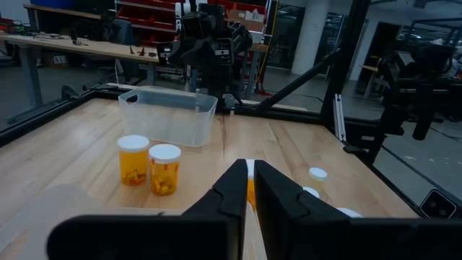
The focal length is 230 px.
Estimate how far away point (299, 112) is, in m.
0.814
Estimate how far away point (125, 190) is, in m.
0.355
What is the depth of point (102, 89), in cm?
75.0
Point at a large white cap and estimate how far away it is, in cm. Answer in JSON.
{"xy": [316, 172], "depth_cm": 36.0}
